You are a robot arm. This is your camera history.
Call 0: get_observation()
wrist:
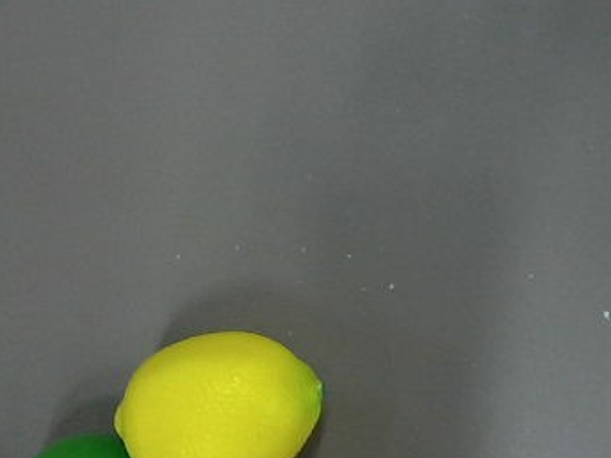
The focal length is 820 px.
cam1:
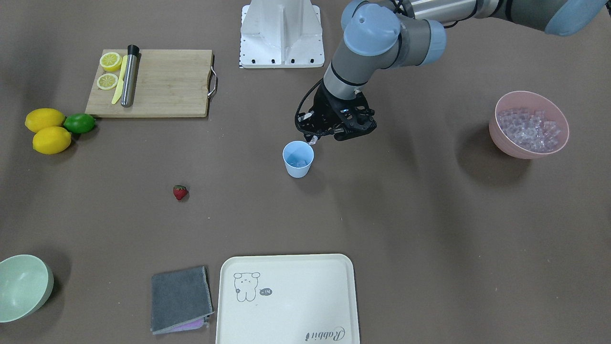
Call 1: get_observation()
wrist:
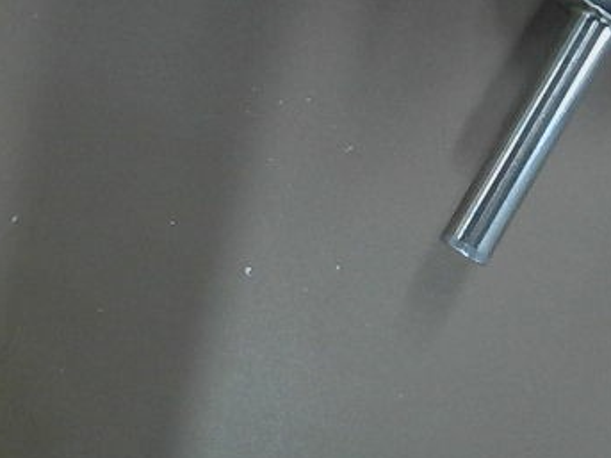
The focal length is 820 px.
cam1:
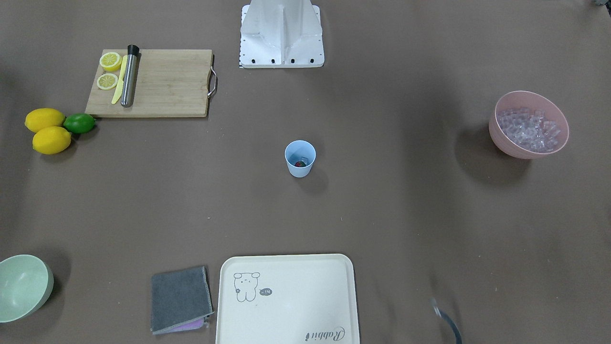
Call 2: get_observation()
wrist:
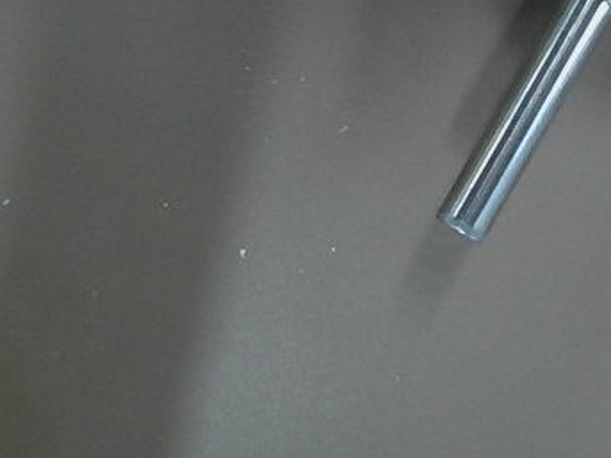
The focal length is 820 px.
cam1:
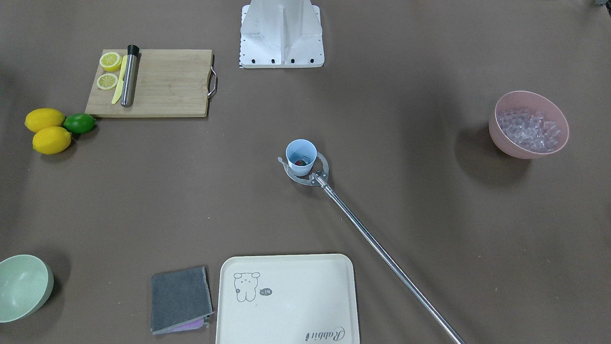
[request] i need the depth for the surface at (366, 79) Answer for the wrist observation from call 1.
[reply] About 12.9 inches.
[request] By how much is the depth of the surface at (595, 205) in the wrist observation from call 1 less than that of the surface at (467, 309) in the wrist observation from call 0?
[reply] 2.0 inches.
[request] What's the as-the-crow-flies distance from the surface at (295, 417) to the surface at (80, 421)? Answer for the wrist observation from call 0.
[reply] About 5.0 inches.
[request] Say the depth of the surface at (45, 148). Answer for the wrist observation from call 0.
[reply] About 17.0 inches.
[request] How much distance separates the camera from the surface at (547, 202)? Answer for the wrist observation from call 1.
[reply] About 13.0 inches.
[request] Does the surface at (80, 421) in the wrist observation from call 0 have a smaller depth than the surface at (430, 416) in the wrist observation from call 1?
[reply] No.
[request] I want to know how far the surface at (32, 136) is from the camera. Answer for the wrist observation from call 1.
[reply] About 13.4 inches.
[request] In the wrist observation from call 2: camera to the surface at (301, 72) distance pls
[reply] About 12.8 inches.
